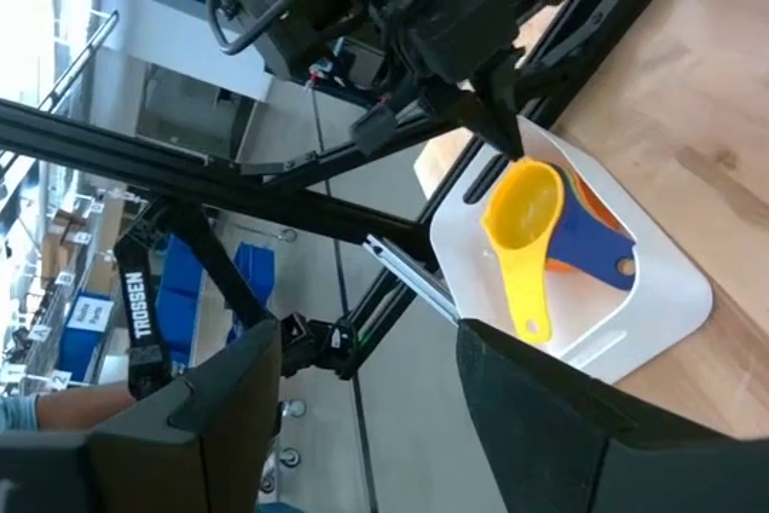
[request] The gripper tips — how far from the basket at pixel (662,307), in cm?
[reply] Roughly 23.3 cm.
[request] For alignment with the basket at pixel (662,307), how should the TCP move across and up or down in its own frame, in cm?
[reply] Right: 18.0 cm, down: 5.9 cm.
